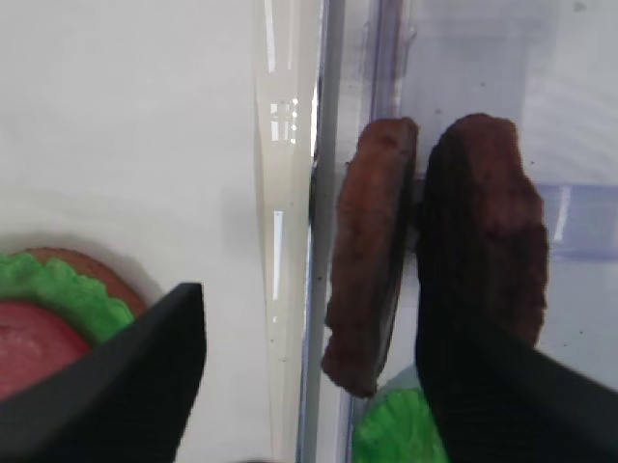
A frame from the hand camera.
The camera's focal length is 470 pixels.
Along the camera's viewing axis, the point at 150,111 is 20 centimetres out.
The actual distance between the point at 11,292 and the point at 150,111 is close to 10 centimetres.
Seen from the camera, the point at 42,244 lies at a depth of 22 centimetres.
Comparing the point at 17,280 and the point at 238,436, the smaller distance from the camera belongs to the point at 17,280.
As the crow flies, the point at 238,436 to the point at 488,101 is 20 centimetres.
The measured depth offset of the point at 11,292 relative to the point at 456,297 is 9 centimetres.
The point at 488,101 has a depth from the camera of 20 centimetres.
